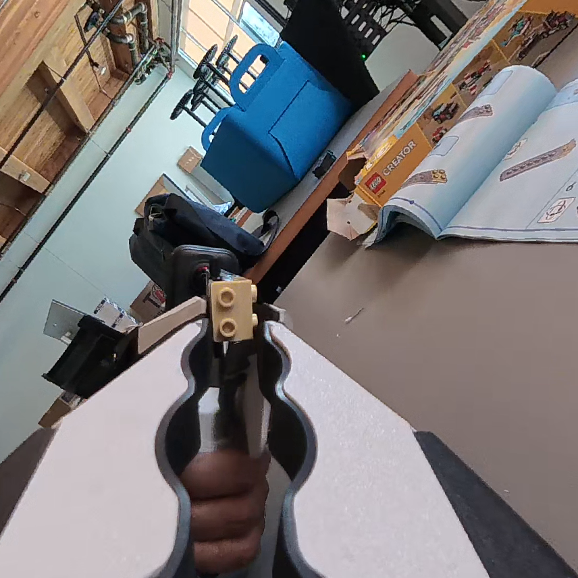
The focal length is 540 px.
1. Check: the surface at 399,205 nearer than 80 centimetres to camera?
Yes.
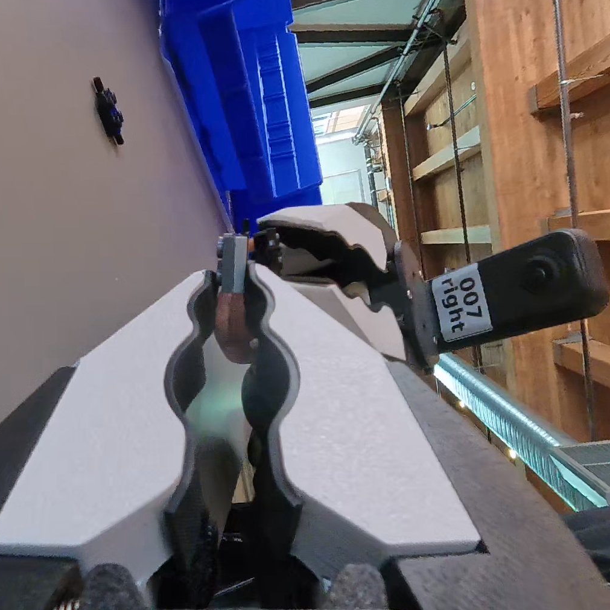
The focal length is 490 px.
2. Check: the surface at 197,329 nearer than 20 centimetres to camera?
Yes.
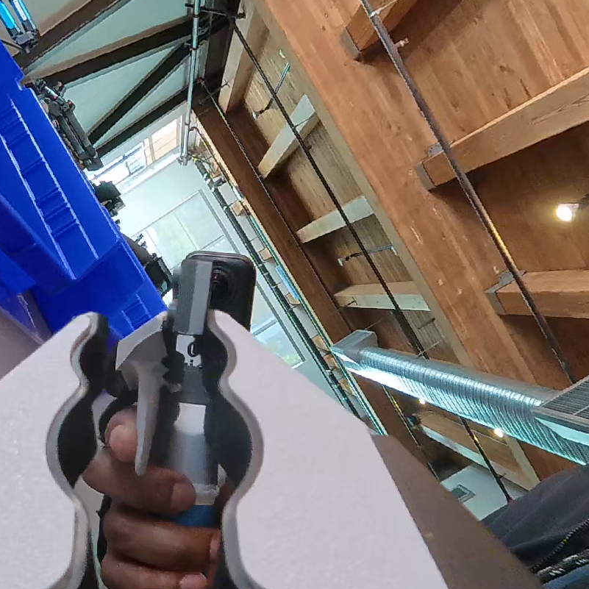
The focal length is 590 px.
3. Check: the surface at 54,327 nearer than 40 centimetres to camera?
No.
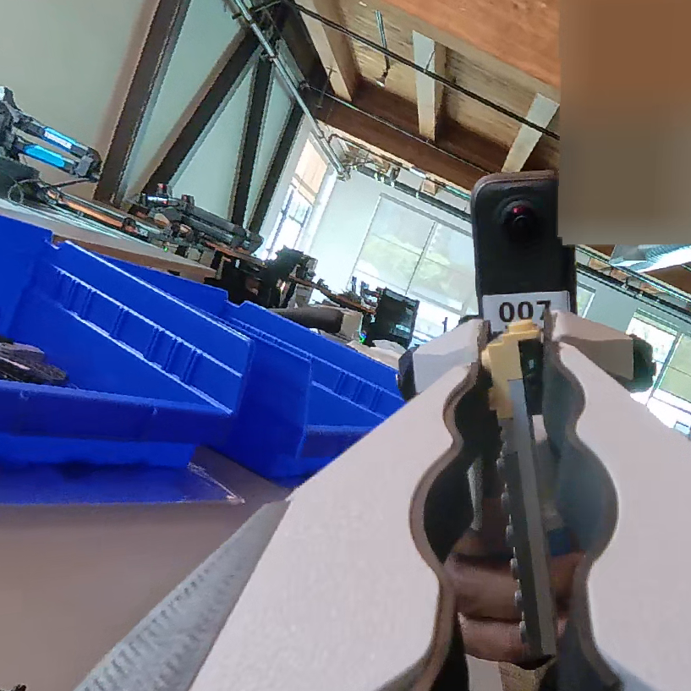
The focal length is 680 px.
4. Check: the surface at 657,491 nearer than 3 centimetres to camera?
No.
